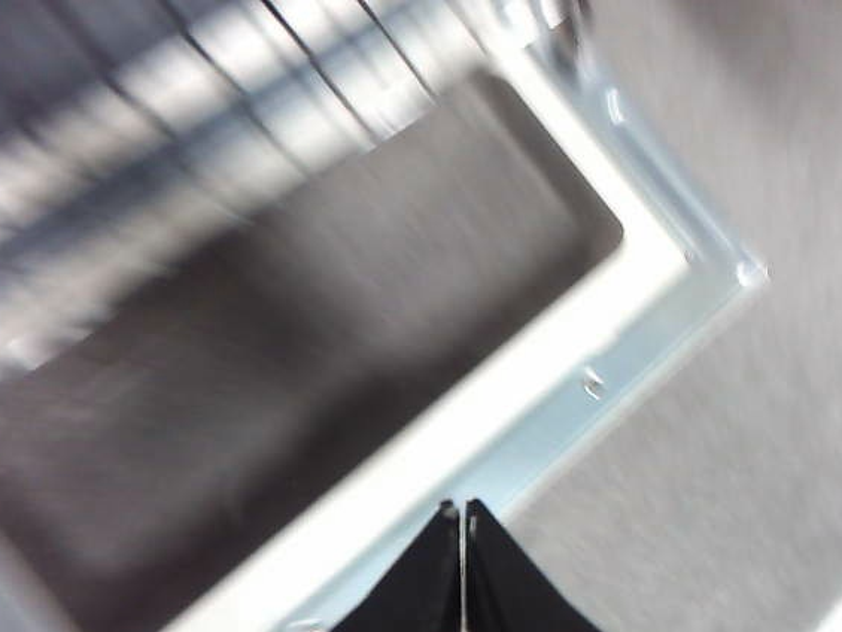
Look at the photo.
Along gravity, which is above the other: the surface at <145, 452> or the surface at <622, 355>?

The surface at <622, 355>

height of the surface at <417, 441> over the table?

0.040 m

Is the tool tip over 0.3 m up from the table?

No

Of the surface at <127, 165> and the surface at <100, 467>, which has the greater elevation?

The surface at <127, 165>

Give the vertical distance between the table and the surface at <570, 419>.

0.041 m

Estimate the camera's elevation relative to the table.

0.259 m

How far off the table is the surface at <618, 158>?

0.039 m

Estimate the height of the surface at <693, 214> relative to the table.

0.043 m

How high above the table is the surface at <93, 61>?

0.039 m

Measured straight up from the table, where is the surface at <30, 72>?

0.042 m

